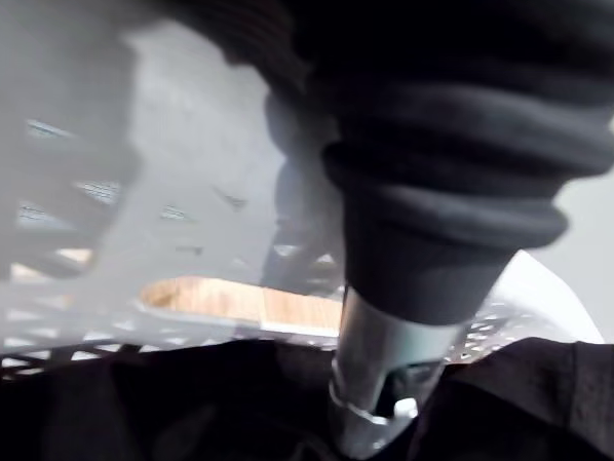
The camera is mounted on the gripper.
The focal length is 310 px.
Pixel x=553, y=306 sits 11.1 centimeters from the camera.
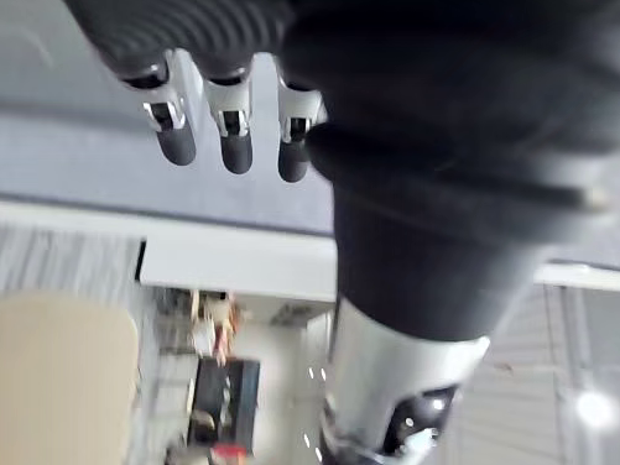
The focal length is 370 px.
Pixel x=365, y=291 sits 8.3 centimeters from the camera.
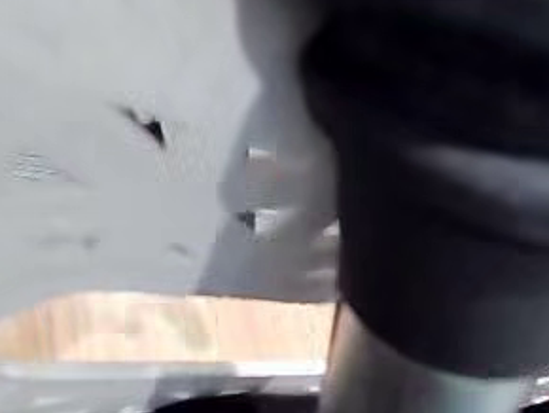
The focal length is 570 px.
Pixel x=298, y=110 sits 6.7 centimeters from the camera.
